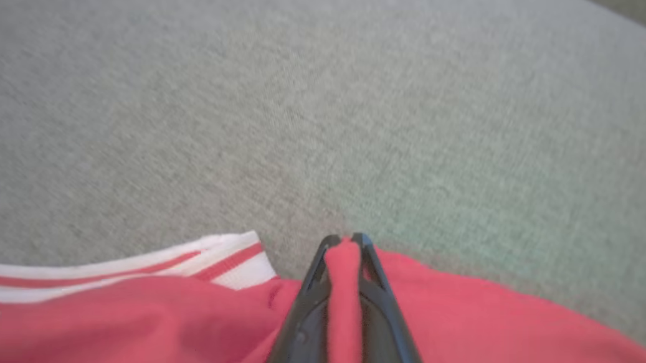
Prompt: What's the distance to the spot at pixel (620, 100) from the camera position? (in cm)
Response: It's roughly 13.5 centimeters from the lens.

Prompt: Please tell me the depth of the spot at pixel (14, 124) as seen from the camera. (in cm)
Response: It's roughly 14.0 centimeters from the lens.

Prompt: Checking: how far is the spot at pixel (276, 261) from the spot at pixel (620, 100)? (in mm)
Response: Roughly 170 millimeters.

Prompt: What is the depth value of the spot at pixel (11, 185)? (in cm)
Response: Depth: 12.9 centimeters.

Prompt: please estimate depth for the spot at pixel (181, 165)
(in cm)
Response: Its depth is about 12.6 centimeters.

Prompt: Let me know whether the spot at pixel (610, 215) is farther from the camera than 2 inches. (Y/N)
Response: Y

